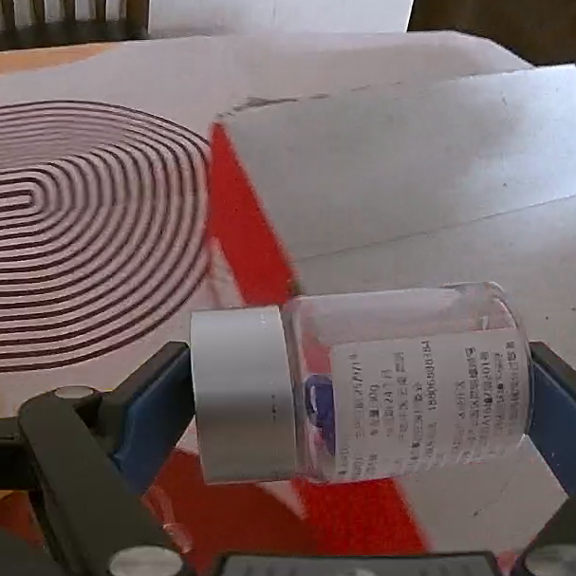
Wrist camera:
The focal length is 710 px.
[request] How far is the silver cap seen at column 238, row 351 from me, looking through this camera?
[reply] The depth is 0.127 meters.
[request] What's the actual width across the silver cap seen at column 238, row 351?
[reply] About 0.018 meters.
